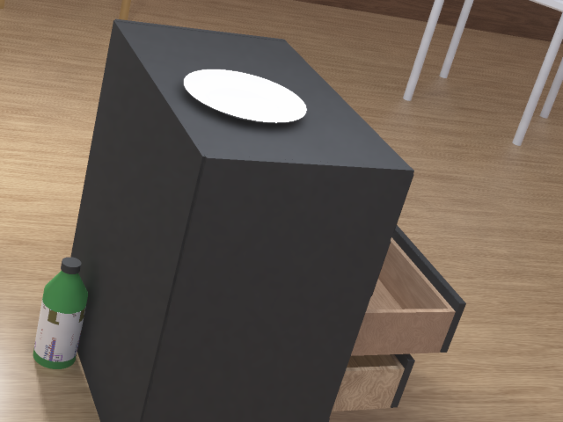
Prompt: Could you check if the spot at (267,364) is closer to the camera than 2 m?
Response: Yes

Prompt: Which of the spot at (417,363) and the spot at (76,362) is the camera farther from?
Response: The spot at (417,363)

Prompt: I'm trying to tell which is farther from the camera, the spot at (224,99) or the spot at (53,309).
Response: The spot at (53,309)

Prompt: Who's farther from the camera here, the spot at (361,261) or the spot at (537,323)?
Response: The spot at (537,323)

